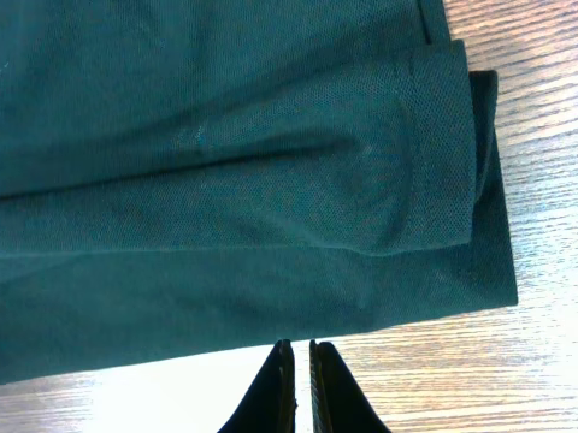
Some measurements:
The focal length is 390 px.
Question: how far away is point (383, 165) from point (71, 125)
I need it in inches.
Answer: 5.3

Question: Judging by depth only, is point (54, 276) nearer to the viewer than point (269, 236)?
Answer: no

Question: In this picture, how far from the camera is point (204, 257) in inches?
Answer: 7.2

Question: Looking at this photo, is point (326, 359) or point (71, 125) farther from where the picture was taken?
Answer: point (71, 125)

